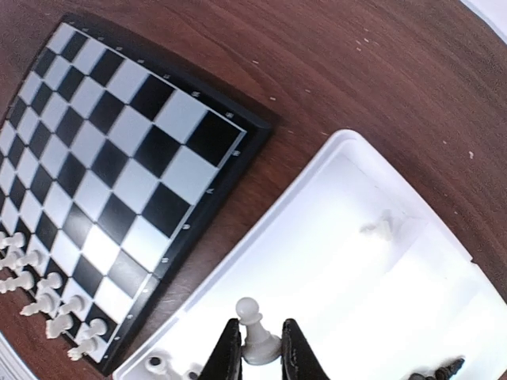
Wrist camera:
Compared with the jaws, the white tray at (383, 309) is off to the right.
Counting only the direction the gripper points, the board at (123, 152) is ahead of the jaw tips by 12.4 centimeters.
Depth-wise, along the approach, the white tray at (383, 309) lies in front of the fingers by 6.9 centimeters.
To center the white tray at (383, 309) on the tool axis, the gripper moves 9.9 centimeters to the right and 7.7 centimeters down.
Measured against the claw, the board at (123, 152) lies left.
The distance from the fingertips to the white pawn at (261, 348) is 1.2 centimeters.
